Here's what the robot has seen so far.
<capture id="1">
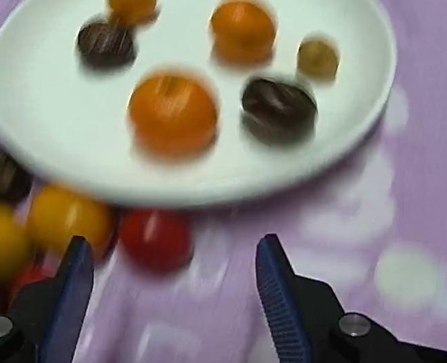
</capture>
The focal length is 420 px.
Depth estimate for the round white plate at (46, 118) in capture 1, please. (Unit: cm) Approx. 23.1 cm.
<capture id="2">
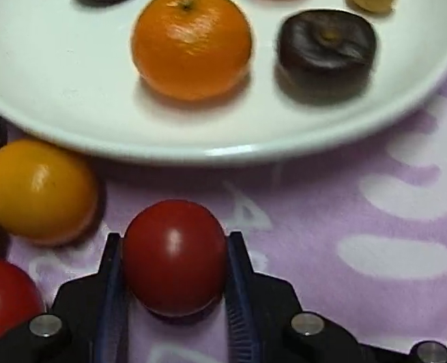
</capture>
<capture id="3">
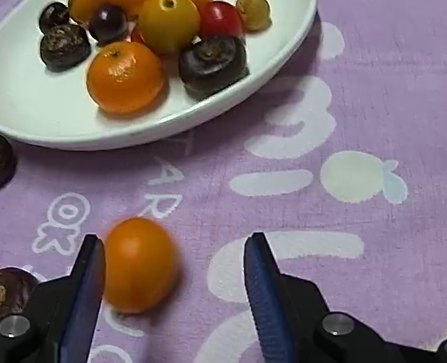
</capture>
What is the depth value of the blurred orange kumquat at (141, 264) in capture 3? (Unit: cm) Approx. 15.9 cm.
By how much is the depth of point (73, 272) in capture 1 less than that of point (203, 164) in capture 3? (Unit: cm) 12.2 cm.
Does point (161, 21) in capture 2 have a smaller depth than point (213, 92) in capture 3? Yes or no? Yes.
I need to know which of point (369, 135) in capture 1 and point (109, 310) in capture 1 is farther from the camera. Point (369, 135) in capture 1.
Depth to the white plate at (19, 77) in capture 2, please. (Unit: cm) Approx. 16.0 cm.
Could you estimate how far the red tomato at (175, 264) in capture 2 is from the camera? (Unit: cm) Approx. 10.6 cm.
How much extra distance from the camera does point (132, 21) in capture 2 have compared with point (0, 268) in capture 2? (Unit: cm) Approx. 7.8 cm.
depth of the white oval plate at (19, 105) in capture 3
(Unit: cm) Approx. 26.4 cm.
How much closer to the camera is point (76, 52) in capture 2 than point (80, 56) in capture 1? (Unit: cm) 6.6 cm.
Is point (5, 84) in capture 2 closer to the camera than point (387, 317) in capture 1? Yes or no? Yes.
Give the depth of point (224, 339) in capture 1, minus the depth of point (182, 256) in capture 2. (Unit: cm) 6.6 cm.
